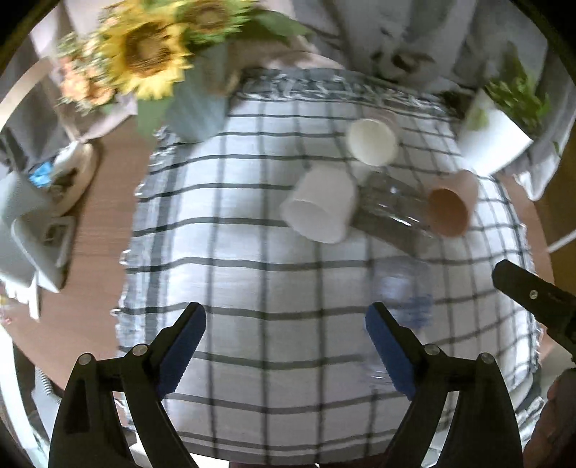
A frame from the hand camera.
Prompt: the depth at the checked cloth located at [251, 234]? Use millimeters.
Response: 253

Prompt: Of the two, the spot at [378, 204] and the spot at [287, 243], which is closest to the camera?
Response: spot at [378, 204]

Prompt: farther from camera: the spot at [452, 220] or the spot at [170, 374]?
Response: spot at [452, 220]

